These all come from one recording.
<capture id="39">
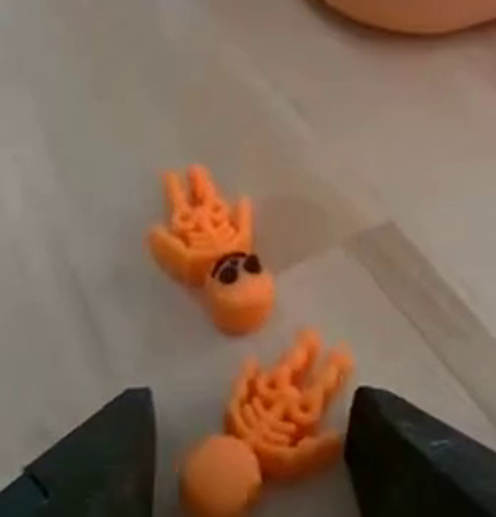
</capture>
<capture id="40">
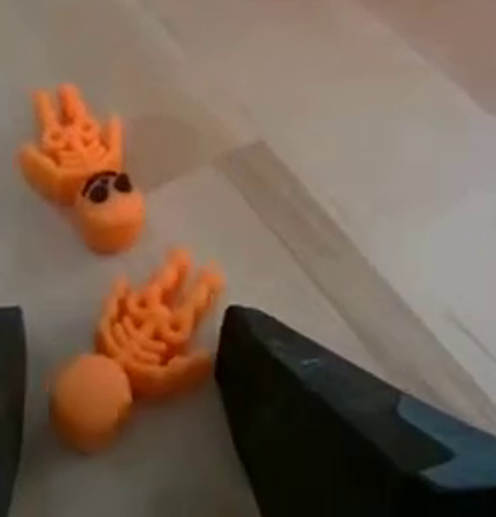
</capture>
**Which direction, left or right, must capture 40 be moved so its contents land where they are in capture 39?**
right

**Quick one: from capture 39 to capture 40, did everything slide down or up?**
up

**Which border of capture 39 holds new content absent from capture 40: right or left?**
left

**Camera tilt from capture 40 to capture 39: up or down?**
up

